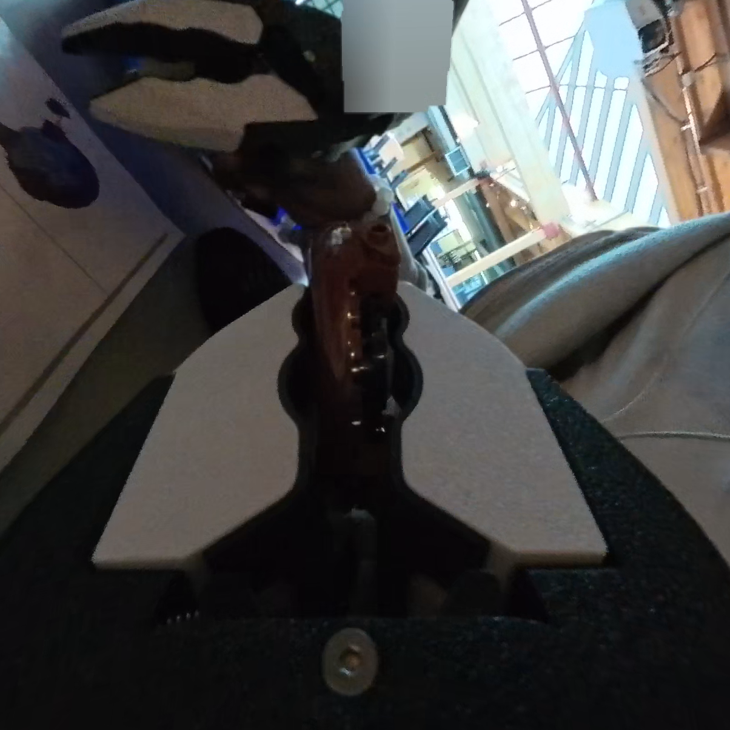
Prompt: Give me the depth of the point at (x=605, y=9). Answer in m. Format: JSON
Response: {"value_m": 3.154}

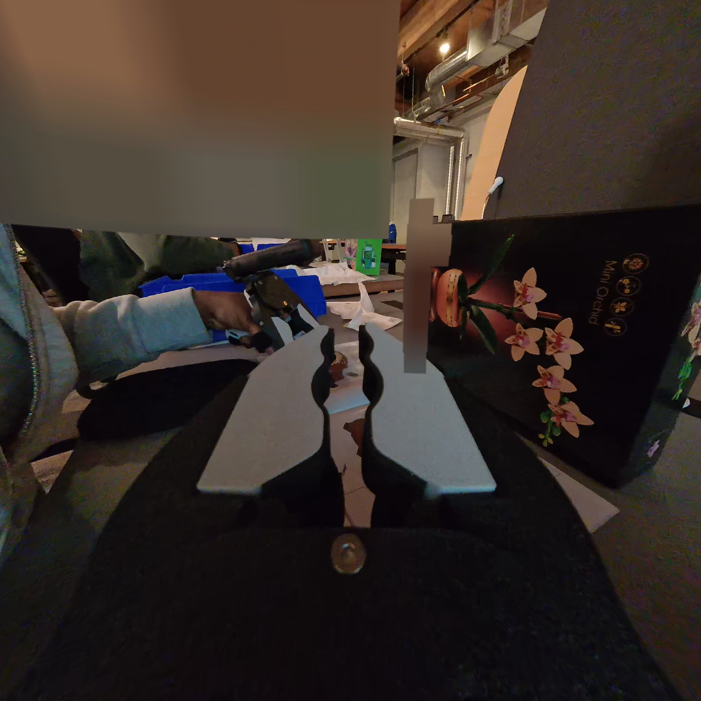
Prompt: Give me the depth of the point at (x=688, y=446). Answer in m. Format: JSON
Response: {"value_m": 0.259}

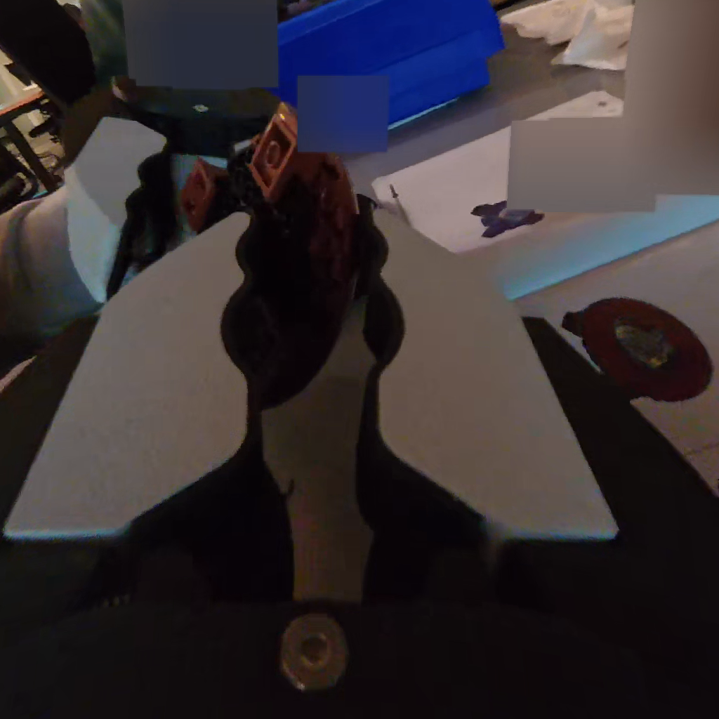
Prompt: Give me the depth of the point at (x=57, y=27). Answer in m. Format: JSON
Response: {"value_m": 0.981}

